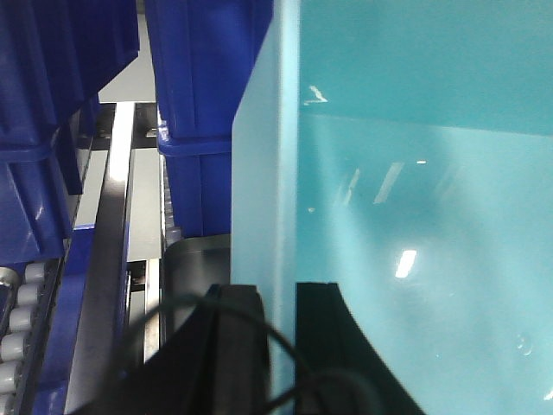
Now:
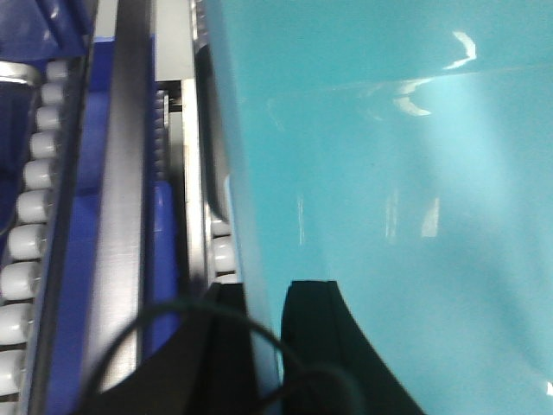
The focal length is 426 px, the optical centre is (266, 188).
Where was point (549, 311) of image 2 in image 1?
out of view
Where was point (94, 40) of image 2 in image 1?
[70, 241]
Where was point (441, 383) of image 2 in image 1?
out of view
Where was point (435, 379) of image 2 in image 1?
out of view
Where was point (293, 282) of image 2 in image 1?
on the gripper
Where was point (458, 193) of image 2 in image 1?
hidden
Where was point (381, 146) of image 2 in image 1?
hidden
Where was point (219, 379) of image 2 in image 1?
on the gripper
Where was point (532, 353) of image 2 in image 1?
out of view
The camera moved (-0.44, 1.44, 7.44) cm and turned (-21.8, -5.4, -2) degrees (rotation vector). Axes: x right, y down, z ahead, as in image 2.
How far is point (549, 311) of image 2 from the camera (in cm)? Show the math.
In image 1: out of view, so can't triangulate
Depth by eye ~ 19.7 cm
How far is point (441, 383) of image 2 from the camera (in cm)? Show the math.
In image 1: out of view, so can't triangulate
Depth by eye ~ 19.4 cm
